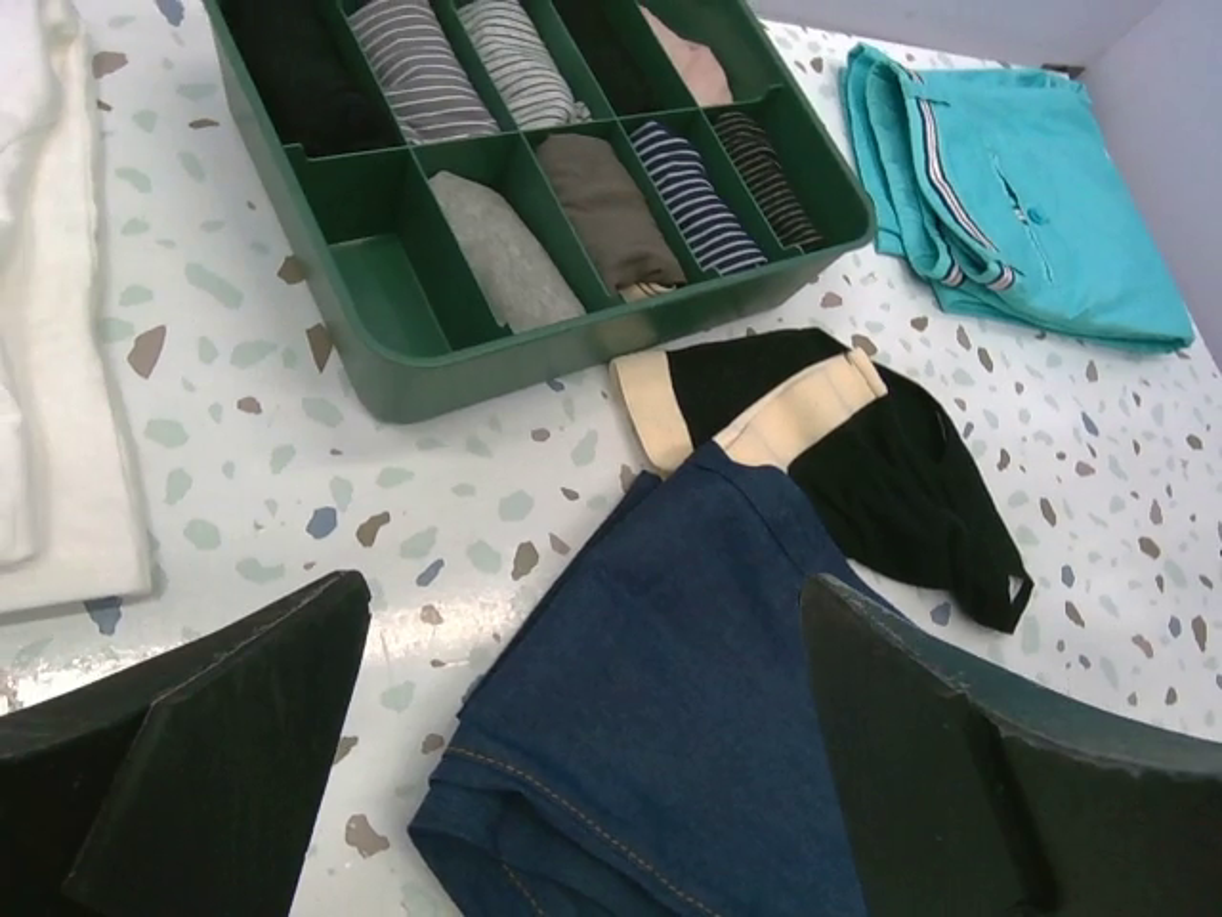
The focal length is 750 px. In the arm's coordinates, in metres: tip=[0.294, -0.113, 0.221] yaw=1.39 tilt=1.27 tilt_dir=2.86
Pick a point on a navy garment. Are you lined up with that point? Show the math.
Navy garment: pixel (634, 765)
Where the gripper would land, going straight down: (439, 697)
Gap right in the picture: about 0.083 m
Gap up in the picture: about -0.027 m
Picture right, in the arm's axes = (cos(yaw), sin(yaw)) = (cos(1.39), sin(1.39)) = (0.180, 0.984)
Picture up, in the arm's axes = (-sin(yaw), cos(yaw)) = (-0.984, 0.180)
Move = gap right * picture right + gap up * picture up = 0.083 * (0.180, 0.984) + (-0.027) * (-0.984, 0.180) = (0.042, 0.077) m
Goal = tip + move = (0.294, -0.113) + (0.042, 0.077) = (0.336, -0.036) m
Distance to move = sqrt(0.042^2 + 0.077^2) = 0.088 m
Lined up (within 0.02 m)? 0.088 >= 0.02, so no
